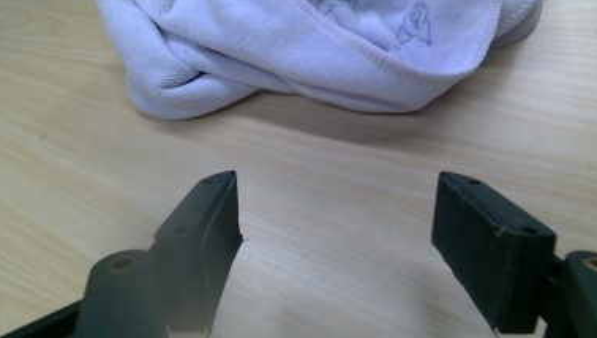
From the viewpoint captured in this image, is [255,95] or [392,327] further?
[255,95]

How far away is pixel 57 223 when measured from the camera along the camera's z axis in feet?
0.608

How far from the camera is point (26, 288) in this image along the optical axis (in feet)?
0.543

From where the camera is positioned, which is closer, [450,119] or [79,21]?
[450,119]

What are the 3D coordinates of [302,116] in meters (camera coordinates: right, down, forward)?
(0.003, -0.031, 0.202)

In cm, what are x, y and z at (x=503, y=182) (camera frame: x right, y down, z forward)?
(9.3, 0.6, 15.4)

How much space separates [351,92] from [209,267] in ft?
0.422

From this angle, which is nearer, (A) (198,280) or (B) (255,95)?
(A) (198,280)

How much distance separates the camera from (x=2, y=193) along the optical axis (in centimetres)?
20.6

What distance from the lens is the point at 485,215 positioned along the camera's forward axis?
2.92 inches

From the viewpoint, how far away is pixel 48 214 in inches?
7.50

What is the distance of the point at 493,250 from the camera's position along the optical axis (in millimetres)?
71

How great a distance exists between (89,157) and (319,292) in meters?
0.165

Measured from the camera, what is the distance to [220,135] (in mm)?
204

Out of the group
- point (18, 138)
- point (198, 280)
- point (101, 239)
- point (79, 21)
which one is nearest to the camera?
point (198, 280)

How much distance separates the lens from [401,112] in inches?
7.48

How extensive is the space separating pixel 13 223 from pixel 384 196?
0.657 feet

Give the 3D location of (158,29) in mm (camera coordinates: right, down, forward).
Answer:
(-84, -84, 208)

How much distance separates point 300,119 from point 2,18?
35.6 cm

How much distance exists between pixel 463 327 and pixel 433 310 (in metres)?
0.011

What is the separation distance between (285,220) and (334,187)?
0.029m

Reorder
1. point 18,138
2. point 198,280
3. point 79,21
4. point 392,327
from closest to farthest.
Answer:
point 198,280 → point 392,327 → point 18,138 → point 79,21

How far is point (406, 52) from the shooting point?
0.600ft
